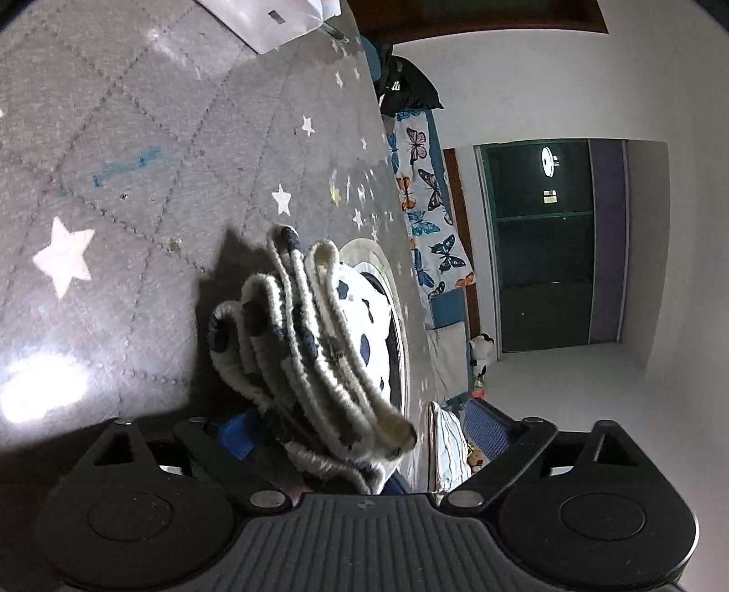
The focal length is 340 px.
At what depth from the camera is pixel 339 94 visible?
33.8 cm

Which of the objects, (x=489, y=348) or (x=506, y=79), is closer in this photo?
(x=506, y=79)

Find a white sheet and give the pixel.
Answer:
(272, 17)

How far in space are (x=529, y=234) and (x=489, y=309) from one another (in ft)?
2.53

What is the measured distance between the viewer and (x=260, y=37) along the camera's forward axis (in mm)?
162

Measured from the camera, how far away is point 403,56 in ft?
5.33

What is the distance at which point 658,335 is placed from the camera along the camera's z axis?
2085 millimetres

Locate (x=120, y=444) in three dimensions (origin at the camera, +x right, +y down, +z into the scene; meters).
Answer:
(-0.069, 0.035, 0.071)

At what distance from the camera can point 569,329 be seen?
2962mm

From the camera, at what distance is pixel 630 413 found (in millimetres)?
2052

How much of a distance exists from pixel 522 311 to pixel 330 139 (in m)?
3.11

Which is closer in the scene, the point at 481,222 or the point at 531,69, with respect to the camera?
the point at 531,69

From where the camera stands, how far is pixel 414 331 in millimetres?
610

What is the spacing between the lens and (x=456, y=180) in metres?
2.23

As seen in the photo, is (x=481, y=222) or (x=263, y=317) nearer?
(x=263, y=317)

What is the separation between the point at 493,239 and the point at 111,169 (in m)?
2.83

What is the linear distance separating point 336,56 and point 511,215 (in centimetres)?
266.2

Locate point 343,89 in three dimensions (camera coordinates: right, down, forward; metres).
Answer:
(-0.030, -0.292, 0.357)
